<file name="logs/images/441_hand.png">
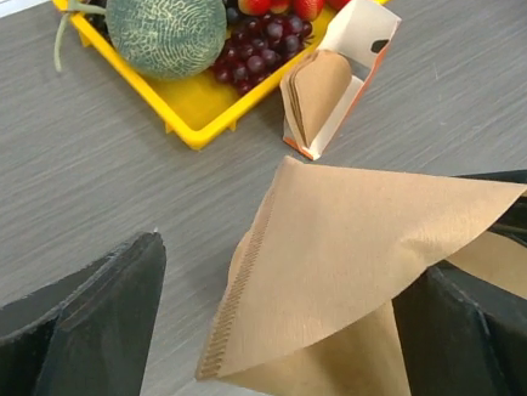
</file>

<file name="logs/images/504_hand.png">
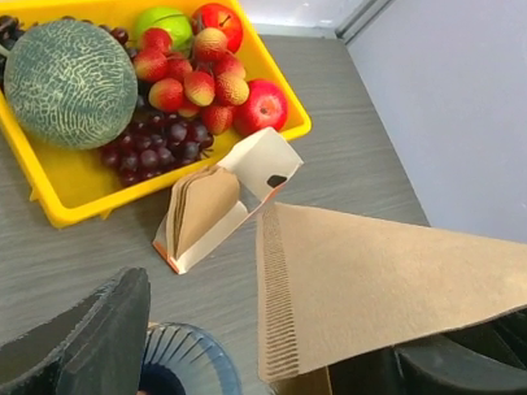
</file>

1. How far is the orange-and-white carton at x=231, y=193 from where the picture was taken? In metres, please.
0.601 metres
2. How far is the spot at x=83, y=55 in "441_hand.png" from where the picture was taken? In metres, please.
0.574 metres
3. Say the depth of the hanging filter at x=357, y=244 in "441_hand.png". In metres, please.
0.131 metres
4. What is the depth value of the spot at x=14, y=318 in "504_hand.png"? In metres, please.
0.457 metres
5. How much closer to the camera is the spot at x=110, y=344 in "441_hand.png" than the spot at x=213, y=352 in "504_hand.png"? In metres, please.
0.244 metres
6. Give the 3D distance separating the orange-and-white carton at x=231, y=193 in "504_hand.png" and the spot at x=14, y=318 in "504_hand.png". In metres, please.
0.267 metres
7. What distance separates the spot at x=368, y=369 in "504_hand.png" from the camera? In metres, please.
0.098 metres
